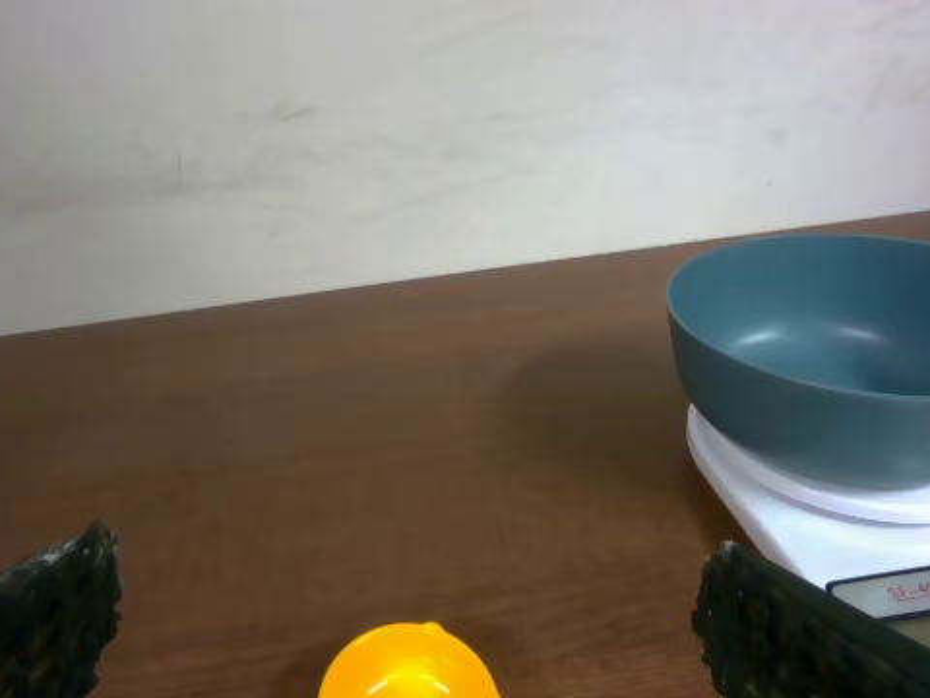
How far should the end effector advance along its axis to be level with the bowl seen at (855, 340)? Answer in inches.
10.1 inches

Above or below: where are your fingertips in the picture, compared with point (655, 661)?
above

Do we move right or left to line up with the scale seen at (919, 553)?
right

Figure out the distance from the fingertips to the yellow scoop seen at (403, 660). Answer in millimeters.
170 millimeters

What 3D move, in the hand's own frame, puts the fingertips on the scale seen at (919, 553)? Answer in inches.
8.3 inches to the right, 4.8 inches down and 5.1 inches forward

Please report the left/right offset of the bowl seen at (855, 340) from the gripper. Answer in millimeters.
252 millimeters to the right

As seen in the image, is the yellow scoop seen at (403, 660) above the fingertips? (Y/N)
N

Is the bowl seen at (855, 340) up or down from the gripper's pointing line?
down

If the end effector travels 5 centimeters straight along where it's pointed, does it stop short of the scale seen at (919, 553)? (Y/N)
Y

